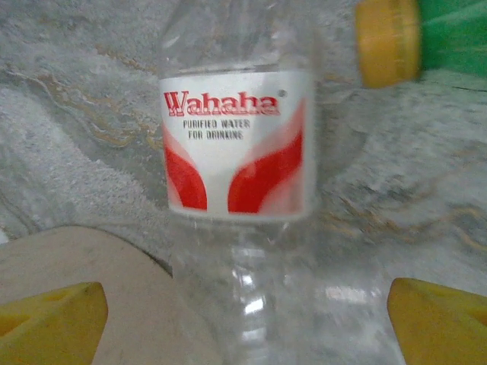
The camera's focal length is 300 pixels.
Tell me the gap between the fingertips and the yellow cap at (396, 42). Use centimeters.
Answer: 9.0 cm
